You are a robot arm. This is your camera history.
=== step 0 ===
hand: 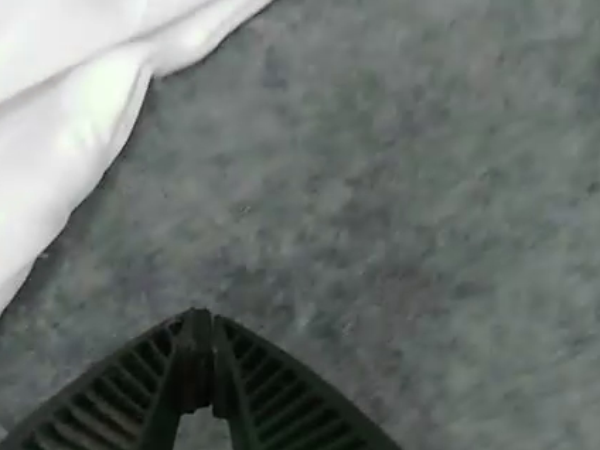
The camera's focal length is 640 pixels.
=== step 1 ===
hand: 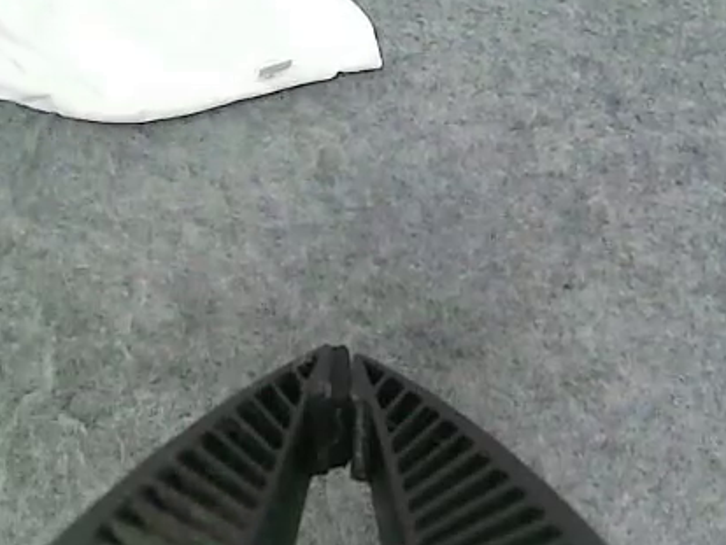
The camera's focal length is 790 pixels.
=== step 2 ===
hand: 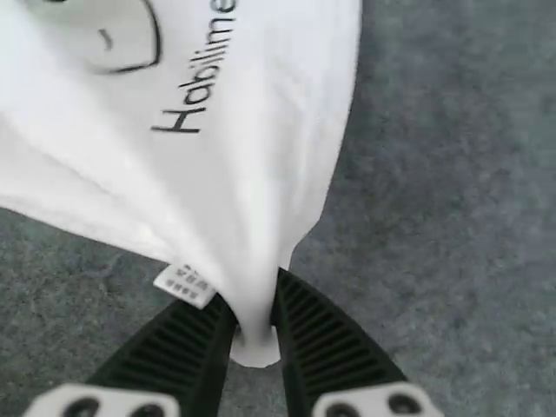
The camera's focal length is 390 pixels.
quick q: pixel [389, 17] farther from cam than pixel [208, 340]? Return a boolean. True
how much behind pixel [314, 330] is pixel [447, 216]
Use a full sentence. Measured from the camera, pixel [447, 216] sits behind pixel [314, 330] by 18.1 cm.
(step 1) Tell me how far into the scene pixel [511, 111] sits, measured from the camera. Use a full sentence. Relative to the camera, pixel [511, 111] sits at a depth of 32.7 cm.
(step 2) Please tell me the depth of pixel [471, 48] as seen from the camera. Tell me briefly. Pixel [471, 48] sits 25.7 cm from the camera.
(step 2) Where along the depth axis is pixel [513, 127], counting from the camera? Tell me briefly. The z-distance from the camera to pixel [513, 127] is 27.9 cm.
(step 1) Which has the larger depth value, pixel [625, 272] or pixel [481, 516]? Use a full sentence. Checking pixel [625, 272] against pixel [481, 516], the farther from the camera turns out to be pixel [625, 272].
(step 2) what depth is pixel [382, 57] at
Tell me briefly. In camera coordinates, pixel [382, 57] has a depth of 24.4 cm.
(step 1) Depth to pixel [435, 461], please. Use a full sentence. From where the picture was taken, pixel [435, 461] is about 10.7 cm away.
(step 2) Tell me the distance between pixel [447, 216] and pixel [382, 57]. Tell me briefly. The straight-line distance between pixel [447, 216] and pixel [382, 57] is 12.0 cm.
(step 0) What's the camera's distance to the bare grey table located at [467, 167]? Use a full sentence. From where the picture was taken, the bare grey table located at [467, 167] is about 18.5 cm away.
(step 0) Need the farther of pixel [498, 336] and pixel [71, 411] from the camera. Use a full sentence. Checking pixel [498, 336] against pixel [71, 411], the farther from the camera turns out to be pixel [498, 336].
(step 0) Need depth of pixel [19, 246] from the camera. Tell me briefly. The z-distance from the camera to pixel [19, 246] is 15.8 cm.
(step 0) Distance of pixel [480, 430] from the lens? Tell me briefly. Measured from the camera, pixel [480, 430] is 16.2 cm away.
